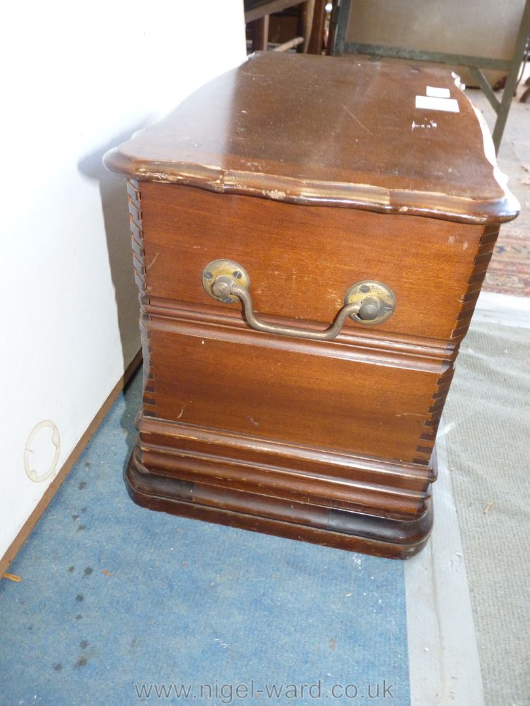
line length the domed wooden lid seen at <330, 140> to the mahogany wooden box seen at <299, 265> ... 102 millimetres
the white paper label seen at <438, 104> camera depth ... 739 millimetres
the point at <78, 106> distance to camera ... 688 millimetres
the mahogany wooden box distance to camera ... 611 millimetres
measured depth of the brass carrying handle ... 611 millimetres
